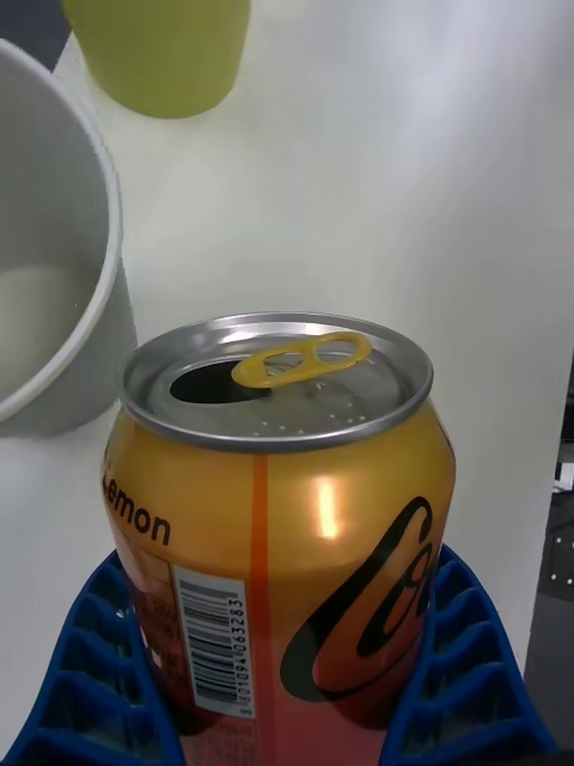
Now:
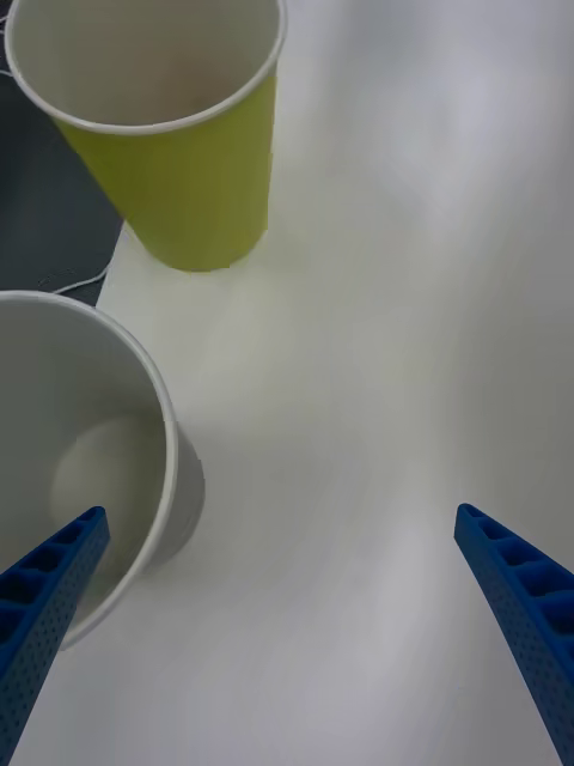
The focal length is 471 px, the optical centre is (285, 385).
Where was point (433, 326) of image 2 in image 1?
[394, 220]
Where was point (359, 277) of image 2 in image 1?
[325, 156]
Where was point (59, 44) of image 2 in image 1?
out of view
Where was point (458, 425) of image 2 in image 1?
[405, 323]
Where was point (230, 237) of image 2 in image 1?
[190, 76]
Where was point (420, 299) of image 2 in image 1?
[384, 191]
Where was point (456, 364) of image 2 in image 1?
[411, 263]
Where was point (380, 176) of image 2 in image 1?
[361, 53]
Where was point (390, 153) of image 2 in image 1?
[374, 29]
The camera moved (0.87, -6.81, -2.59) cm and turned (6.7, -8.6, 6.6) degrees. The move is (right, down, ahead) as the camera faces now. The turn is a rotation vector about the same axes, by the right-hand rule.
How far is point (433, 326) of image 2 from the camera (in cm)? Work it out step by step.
In image 1: (394, 220)
Lens distortion: small
Corrected for the turn = (394, 220) rotated by (-6.7, 8.6, -6.6) degrees = (449, 258)
Parallax in y = 258 - 326 = -68 px
Pixels from centre = 258 - 385 = -127 px
Depth = (focal length * move down - pixels from centre * move ahead) / parallax = (471 * (-6.81) - (-127) * (-2.59)) / (-68) = (-3207.51 - 328.93) / (-68) = -3536.44 / (-68) = 52.0 cm
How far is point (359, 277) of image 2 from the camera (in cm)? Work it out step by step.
In image 1: (325, 156)
Lens distortion: small
Corrected for the turn = (325, 156) rotated by (-6.7, 8.6, -6.6) degrees = (371, 210)
Parallax in y = 210 - 277 = -67 px
Pixels from centre = 210 - 385 = -175 px
Depth = (focal length * move down - pixels from centre * move ahead) / parallax = (471 * (-6.81) - (-175) * (-2.59)) / (-67) = (-3207.51 - 453.25) / (-67) = -3660.76 / (-67) = 54.6 cm
